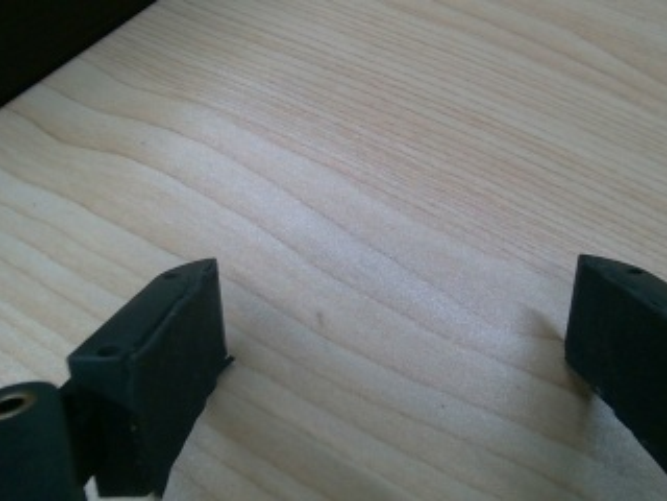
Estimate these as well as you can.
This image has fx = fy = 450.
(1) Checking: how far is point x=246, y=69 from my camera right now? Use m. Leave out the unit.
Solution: 0.149
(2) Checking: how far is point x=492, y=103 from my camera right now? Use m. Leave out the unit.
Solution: 0.138
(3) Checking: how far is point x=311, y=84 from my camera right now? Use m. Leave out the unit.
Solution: 0.145
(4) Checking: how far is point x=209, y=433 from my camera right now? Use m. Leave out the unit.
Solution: 0.096
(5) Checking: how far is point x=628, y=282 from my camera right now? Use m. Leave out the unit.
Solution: 0.072
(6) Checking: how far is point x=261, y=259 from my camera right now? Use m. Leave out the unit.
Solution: 0.115
